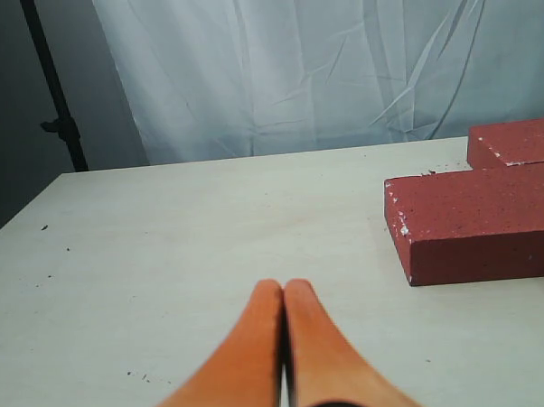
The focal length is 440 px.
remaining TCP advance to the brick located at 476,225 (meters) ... 0.250
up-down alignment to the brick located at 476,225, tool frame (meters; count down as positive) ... 0.086
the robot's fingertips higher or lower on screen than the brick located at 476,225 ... lower
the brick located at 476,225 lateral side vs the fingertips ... right
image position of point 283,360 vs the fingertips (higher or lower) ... lower
